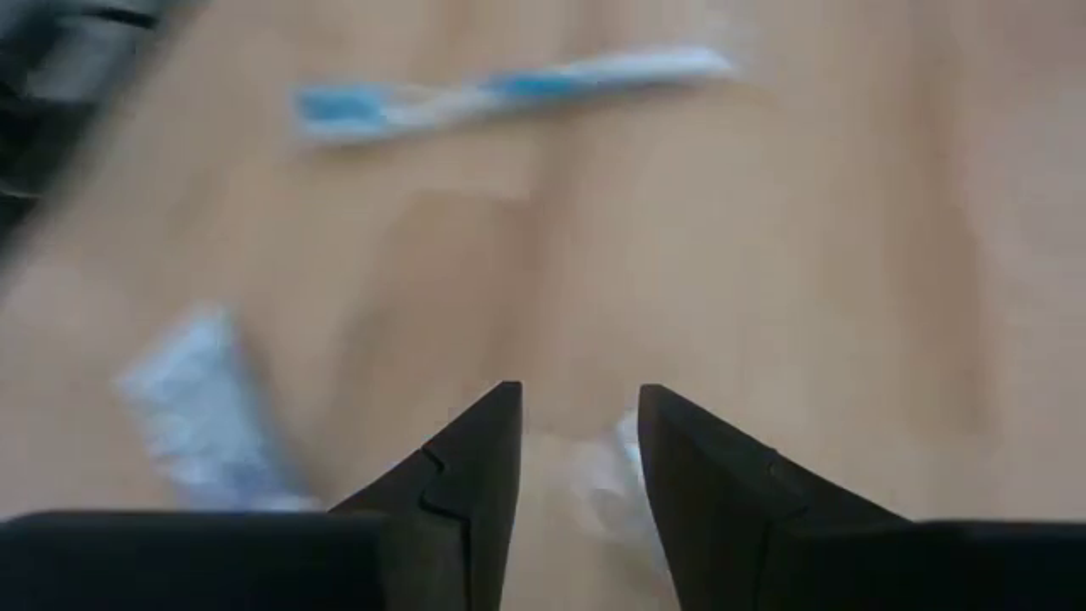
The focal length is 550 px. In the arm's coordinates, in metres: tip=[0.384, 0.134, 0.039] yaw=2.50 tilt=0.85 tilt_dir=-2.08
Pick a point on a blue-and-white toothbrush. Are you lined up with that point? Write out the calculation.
Blue-and-white toothbrush: pixel (508, 89)
Going straight down, the gripper lands at: (602, 458)
Offset right in the image ≈ -0.028 m
Offset up in the image ≈ 0.133 m
Image right, in the arm's axes = (cos(yaw), sin(yaw)) = (cos(2.50), sin(2.50)) = (-0.801, 0.598)
Image up, in the arm's axes = (-sin(yaw), cos(yaw)) = (-0.598, -0.801)
Move = offset right × image right + offset up × image up = -0.028 × (-0.801, 0.598) + 0.133 × (-0.598, -0.801) = (-0.057, -0.123) m
Target = tip + move = (0.384, 0.134) + (-0.057, -0.123) = (0.327, 0.011) m
Distance to move = √((-0.057)² + (-0.123)²) = 0.136 m
Lined up (within 0.02 m)? 0.136 ≥ 0.02, so no
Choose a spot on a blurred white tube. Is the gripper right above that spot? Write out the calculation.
Blurred white tube: pixel (201, 409)
Going straight down, the gripper lands at: (602, 458)
Offset right in the image ≈ -0.111 m
Offset up in the image ≈ 0.011 m
Image right, in the arm's axes = (cos(yaw), sin(yaw)) = (cos(2.50), sin(2.50)) = (-0.801, 0.598)
Image up, in the arm's axes = (-sin(yaw), cos(yaw)) = (-0.598, -0.801)
Move = offset right × image right + offset up × image up = -0.111 × (-0.801, 0.598) + 0.011 × (-0.598, -0.801) = (0.082, -0.075) m
Target = tip + move = (0.384, 0.134) + (0.082, -0.075) = (0.466, 0.059) m
Distance to move = √(0.082² + (-0.075)²) = 0.111 m
Lined up (within 0.02 m)? 0.111 ≥ 0.02, so no
